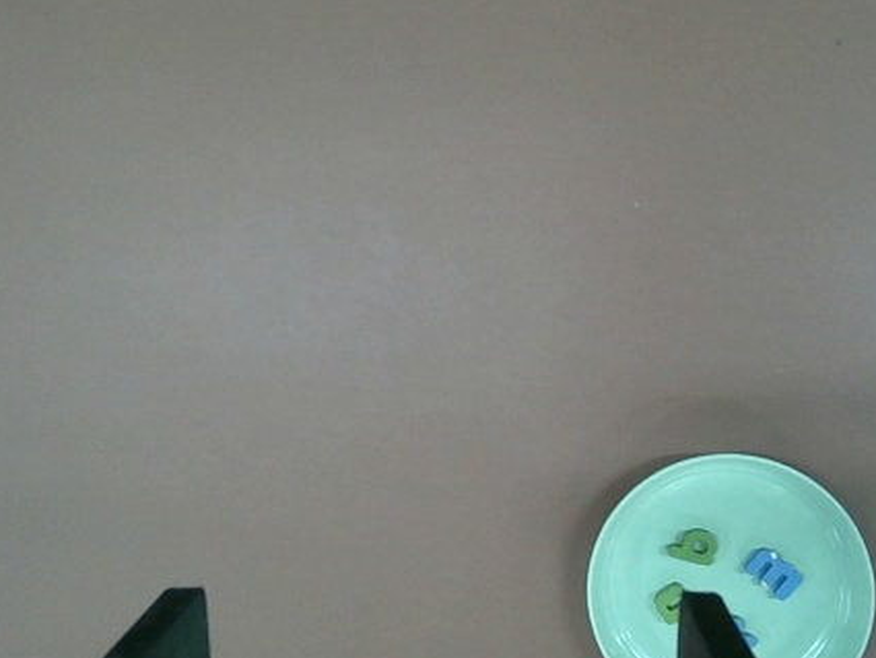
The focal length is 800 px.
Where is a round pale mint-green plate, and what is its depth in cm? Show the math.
Pixel: (755, 502)
Edges: (588, 608), (867, 555)
Apparent size = √((867 - 588)² + (608 - 555)²) = 284 px
Actual size ≈ 20.0 cm
Distance from the camera = focal length × actual size / apparent size = 800 × 20.0 / 284 = 56.3 cm
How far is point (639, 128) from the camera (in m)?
0.601
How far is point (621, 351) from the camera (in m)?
0.601
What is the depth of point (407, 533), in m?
0.614
